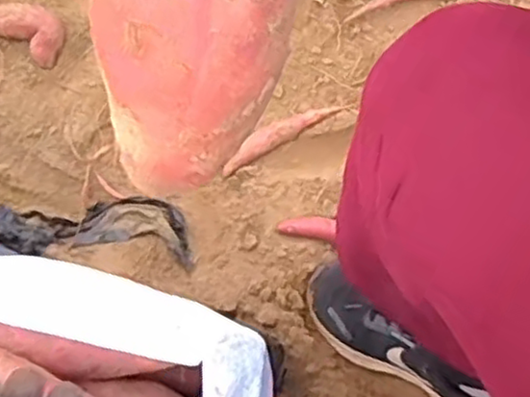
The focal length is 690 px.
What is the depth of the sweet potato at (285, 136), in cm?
79.7
